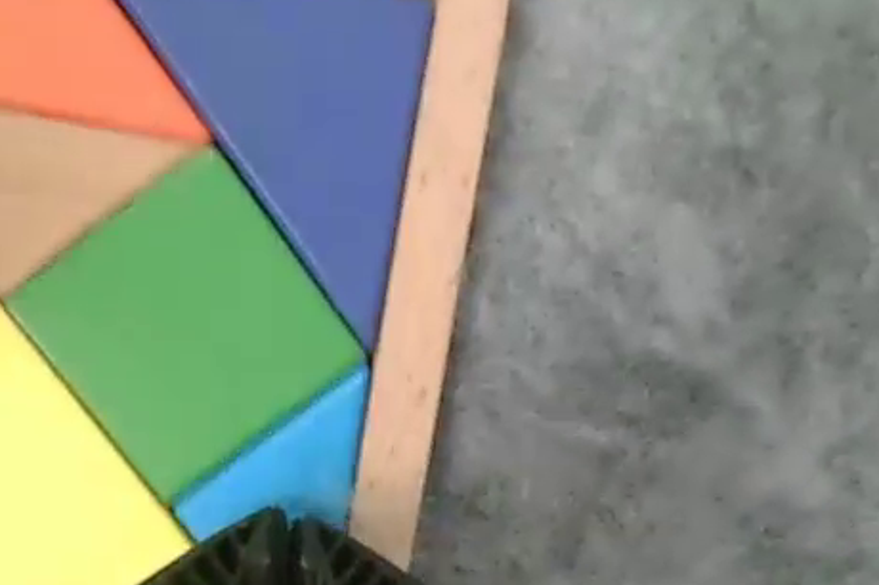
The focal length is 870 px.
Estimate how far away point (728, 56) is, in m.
0.132
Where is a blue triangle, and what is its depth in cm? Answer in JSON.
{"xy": [300, 64], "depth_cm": 12.7}
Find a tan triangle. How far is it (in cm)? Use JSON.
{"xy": [12, 182], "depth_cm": 12.9}
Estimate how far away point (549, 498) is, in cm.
13.9
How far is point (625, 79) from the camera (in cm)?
13.1
